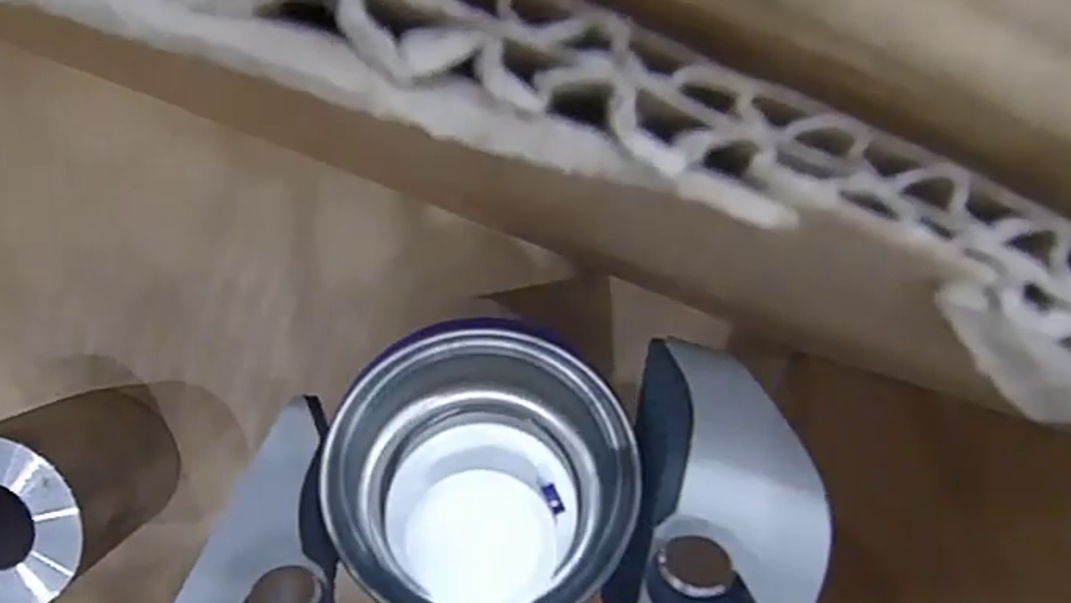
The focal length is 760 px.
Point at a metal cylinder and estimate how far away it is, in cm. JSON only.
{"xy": [7, 509], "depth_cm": 15.7}
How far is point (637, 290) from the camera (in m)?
0.190
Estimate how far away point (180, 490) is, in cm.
19.9
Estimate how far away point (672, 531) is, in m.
0.091
